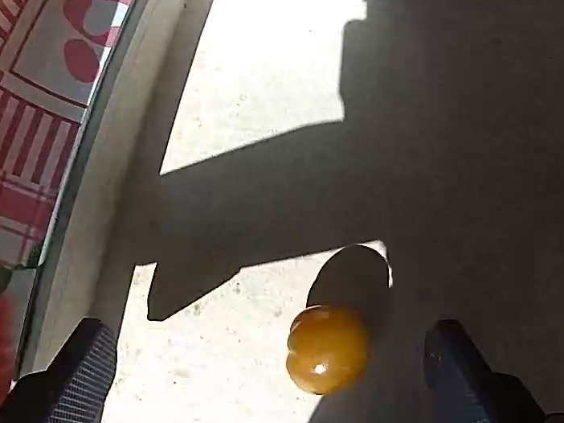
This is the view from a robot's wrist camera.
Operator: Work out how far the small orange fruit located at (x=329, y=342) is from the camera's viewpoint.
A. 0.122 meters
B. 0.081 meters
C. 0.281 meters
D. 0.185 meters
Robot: A
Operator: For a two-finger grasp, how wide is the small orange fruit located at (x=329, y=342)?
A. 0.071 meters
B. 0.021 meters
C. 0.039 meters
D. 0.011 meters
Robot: B
